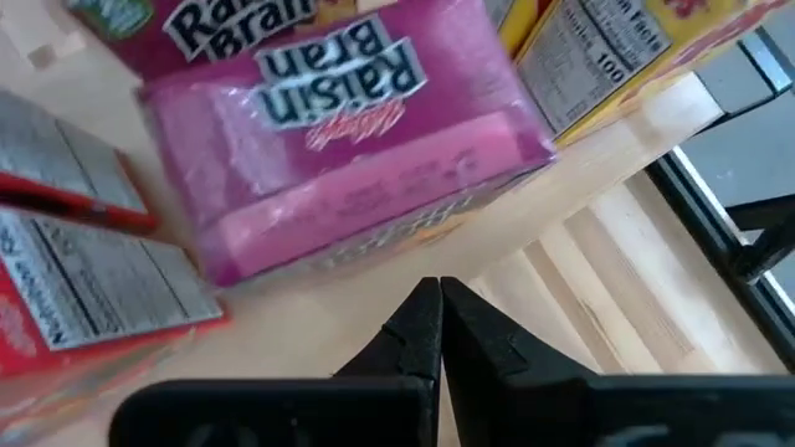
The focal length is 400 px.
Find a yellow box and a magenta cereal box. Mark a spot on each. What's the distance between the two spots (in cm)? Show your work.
Yellow box: at (609, 49), depth: about 12.2 cm
Magenta cereal box: at (340, 132), depth: about 7.0 cm
Gap across the image: about 8.3 cm
Depth gap = 12.2 - 7.0 = 5.2 cm
Distance = sqrt(gap across the image^2 + depth gap^2) = sqrt(8.3^2 + 5.2^2) = 9.8 cm
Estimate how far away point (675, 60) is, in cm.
12.2
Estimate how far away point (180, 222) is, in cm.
18.4
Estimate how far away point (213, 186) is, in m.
0.068
